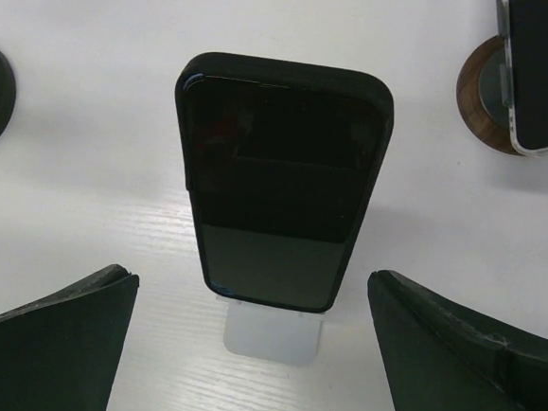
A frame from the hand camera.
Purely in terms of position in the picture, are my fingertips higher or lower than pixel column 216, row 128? Lower.
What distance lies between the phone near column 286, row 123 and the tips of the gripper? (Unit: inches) 2.2 in.
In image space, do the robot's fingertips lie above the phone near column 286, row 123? No.
